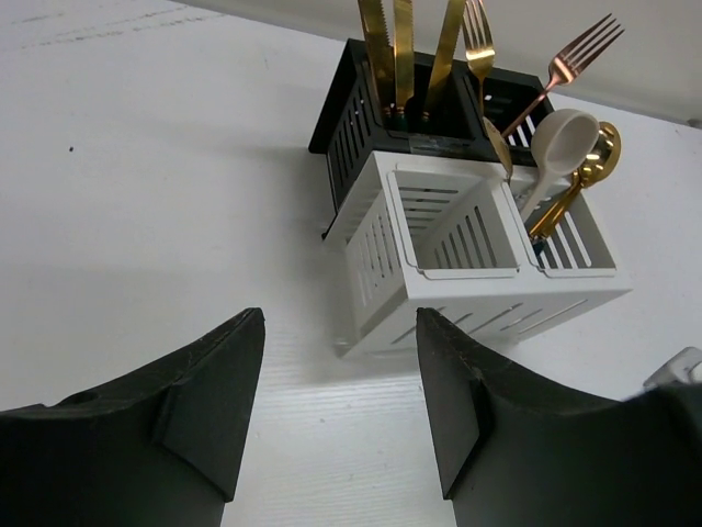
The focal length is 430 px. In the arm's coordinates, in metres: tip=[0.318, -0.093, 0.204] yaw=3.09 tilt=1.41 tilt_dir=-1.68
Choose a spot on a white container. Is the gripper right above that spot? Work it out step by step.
White container: at (428, 231)
Where the gripper would land: (258, 416)
Gap right in the picture ≈ 0.119 m
Gap up in the picture ≈ 0.147 m
Picture right, in the arm's axes = (cos(yaw), sin(yaw)) = (cos(3.09), sin(3.09)) = (-0.999, 0.052)
Picture up, in the arm's axes = (-sin(yaw), cos(yaw)) = (-0.052, -0.999)
Move = gap right × picture right + gap up × picture up = 0.119 × (-0.999, 0.052) + 0.147 × (-0.052, -0.999) = (-0.127, -0.141) m
New position = tip + move = (0.318, -0.093) + (-0.127, -0.141) = (0.191, -0.234) m
Distance to move = √((-0.127)² + (-0.141)²) = 0.190 m
Lined up (within 0.02 m)? 0.190 ≥ 0.02, so no
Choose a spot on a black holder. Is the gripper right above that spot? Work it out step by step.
Black holder: at (352, 129)
Where the gripper would land: (258, 416)
Gap right in the picture ≈ 0.041 m
Gap up in the picture ≈ 0.211 m
Picture right, in the arm's axes = (cos(yaw), sin(yaw)) = (cos(3.09), sin(3.09)) = (-0.999, 0.052)
Picture up, in the arm's axes = (-sin(yaw), cos(yaw)) = (-0.052, -0.999)
Move = gap right × picture right + gap up × picture up = 0.041 × (-0.999, 0.052) + 0.211 × (-0.052, -0.999) = (-0.052, -0.209) m
New position = tip + move = (0.318, -0.093) + (-0.052, -0.209) = (0.266, -0.302) m
Distance to move = √((-0.052)² + (-0.209)²) = 0.215 m
Lined up (within 0.02 m)? 0.215 ≥ 0.02, so no
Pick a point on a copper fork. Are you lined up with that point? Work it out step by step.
Copper fork: at (476, 27)
Where the gripper would land: (258, 416)
Gap right in the picture ≈ 0.119 m
Gap up in the picture ≈ 0.274 m
Picture right, in the arm's axes = (cos(yaw), sin(yaw)) = (cos(3.09), sin(3.09)) = (-0.999, 0.052)
Picture up, in the arm's axes = (-sin(yaw), cos(yaw)) = (-0.052, -0.999)
Move = gap right × picture right + gap up × picture up = 0.119 × (-0.999, 0.052) + 0.274 × (-0.052, -0.999) = (-0.133, -0.268) m
New position = tip + move = (0.318, -0.093) + (-0.133, -0.268) = (0.185, -0.361) m
Distance to move = √((-0.133)² + (-0.268)²) = 0.299 m
Lined up (within 0.02 m)? 0.299 ≥ 0.02, so no
